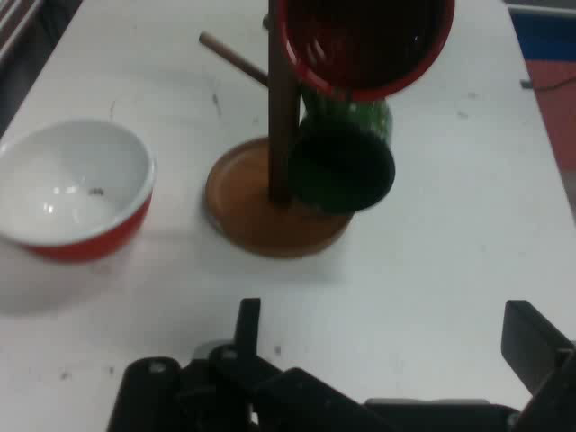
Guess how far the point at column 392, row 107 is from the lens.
63.6cm.
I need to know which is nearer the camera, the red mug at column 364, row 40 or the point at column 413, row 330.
The red mug at column 364, row 40.
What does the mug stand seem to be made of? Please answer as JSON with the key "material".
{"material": "wood"}
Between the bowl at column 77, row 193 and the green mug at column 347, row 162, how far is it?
26.4cm.
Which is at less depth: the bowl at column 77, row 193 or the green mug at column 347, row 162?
The green mug.
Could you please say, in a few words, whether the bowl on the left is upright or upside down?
Upright, with its opening facing up
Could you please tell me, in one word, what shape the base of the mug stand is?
Round
